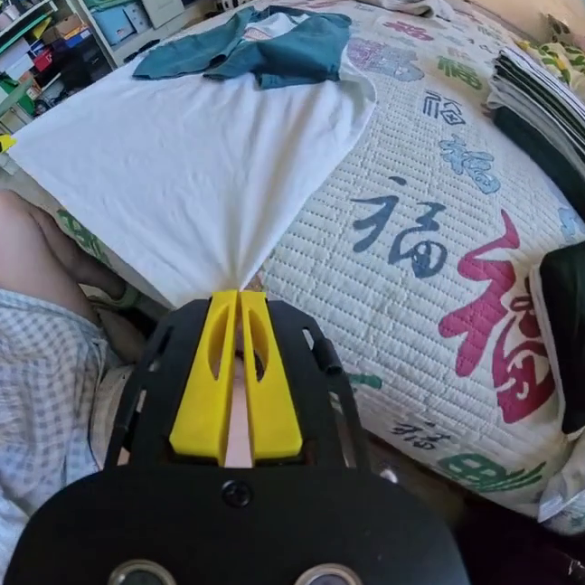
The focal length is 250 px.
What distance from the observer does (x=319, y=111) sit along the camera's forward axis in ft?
0.754

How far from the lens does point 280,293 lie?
185 mm

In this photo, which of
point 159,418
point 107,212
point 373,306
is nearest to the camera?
point 159,418

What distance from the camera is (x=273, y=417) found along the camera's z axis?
6.5 cm

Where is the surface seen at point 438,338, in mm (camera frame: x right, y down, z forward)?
(108, 32, 171)

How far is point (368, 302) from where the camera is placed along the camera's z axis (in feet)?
0.591

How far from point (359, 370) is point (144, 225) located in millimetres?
228

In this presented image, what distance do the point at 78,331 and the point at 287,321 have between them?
1.258 ft

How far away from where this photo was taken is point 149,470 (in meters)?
0.042

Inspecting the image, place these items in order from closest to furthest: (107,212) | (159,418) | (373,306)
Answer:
1. (159,418)
2. (373,306)
3. (107,212)

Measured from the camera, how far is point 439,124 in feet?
0.750

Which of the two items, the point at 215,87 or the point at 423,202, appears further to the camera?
the point at 215,87

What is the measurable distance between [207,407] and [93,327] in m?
0.471

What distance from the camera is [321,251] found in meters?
0.186

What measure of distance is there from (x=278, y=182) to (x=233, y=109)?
0.125 meters

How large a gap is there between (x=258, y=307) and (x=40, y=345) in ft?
1.117

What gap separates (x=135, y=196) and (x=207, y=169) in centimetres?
8.2

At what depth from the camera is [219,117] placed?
0.759 ft

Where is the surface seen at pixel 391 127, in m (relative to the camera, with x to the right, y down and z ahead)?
(0.109, -0.168, 0.226)

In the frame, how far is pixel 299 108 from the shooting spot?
23.2cm

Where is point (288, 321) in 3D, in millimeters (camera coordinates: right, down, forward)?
(-1, 11, 98)

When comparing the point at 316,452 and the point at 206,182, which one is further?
the point at 206,182

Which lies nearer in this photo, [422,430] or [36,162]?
[422,430]
